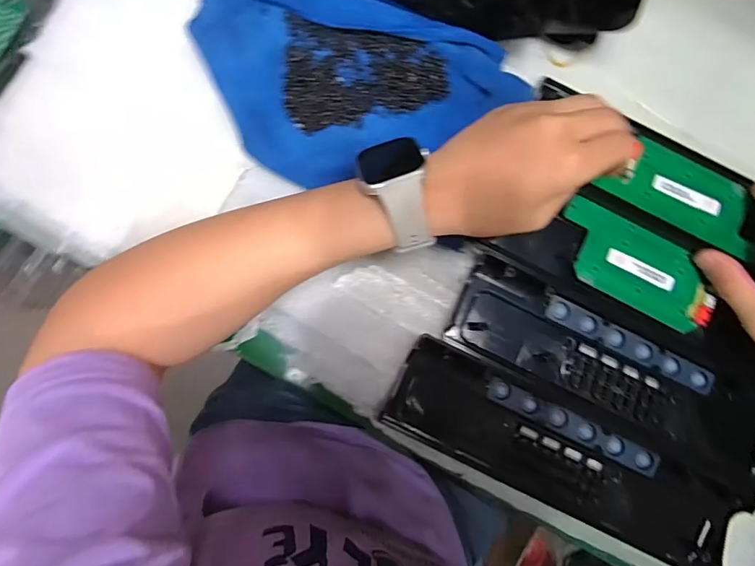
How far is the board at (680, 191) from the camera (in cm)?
33.0
